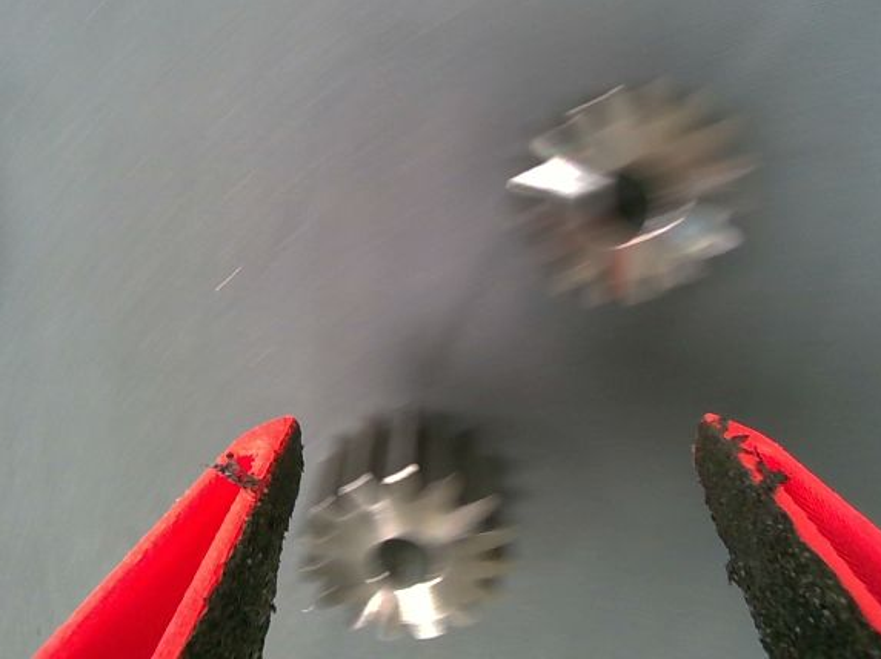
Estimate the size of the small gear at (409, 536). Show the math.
Actual size ≈ 5.3 cm
Endpoints: (379, 629), (446, 426)
Apparent size = √((446 − 379)² + (629 − 426)²) = 214 px
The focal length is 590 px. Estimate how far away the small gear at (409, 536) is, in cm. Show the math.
Depth = focal length × actual size ÷ apparent size = 590 × 5.3 ÷ 214 = 14.6 cm
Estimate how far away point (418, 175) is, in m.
0.141
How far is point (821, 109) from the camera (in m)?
0.138
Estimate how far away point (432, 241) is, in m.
0.146
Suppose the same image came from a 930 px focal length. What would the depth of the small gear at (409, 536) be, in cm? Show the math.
Depth = focal length × actual size ÷ apparent size = 930 × 5.3 ÷ 214 = 23.0 cm
